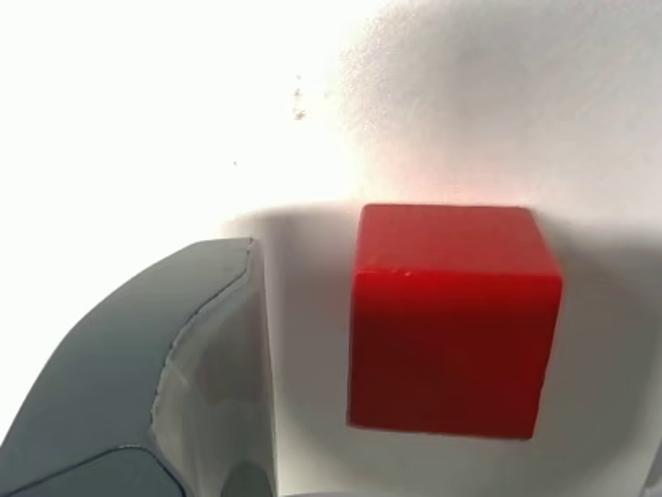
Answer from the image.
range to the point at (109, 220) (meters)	0.171
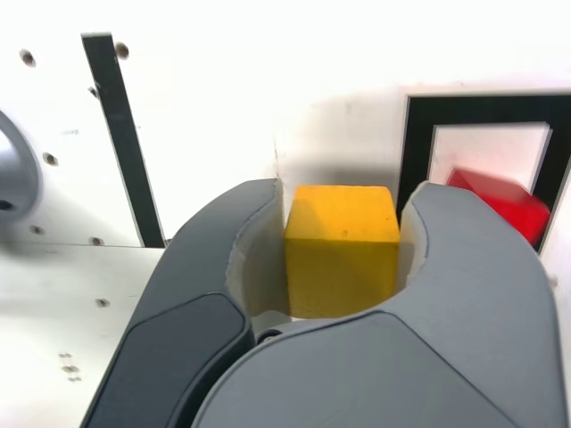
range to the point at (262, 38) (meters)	0.193
